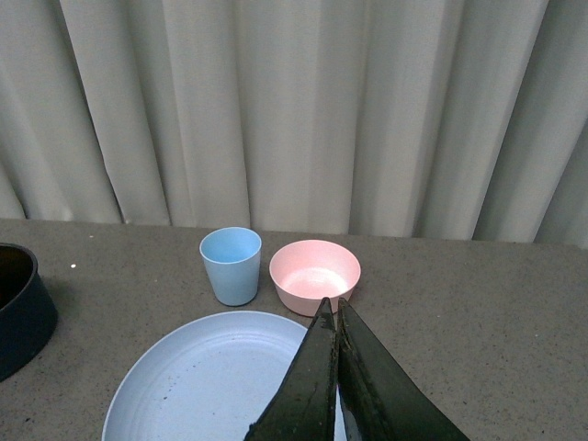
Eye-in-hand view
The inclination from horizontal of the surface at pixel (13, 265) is 83°.
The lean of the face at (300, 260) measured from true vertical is 18°.
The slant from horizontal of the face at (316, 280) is 6°.
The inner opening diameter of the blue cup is 7.1 centimetres.
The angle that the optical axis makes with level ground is 32°.
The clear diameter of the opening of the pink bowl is 11.3 centimetres.
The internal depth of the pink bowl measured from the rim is 4.3 centimetres.
